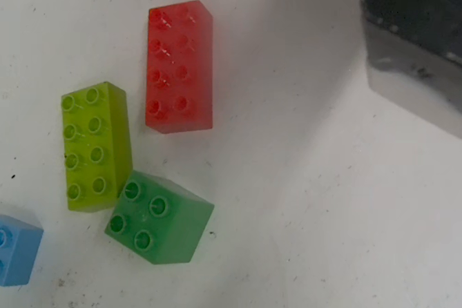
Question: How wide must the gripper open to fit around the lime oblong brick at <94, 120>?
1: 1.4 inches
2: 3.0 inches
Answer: 1: 1.4 inches

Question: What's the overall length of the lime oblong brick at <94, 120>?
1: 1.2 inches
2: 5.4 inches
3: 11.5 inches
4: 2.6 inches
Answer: 4: 2.6 inches

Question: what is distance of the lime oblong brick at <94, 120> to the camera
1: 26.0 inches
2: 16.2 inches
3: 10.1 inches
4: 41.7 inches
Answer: 3: 10.1 inches

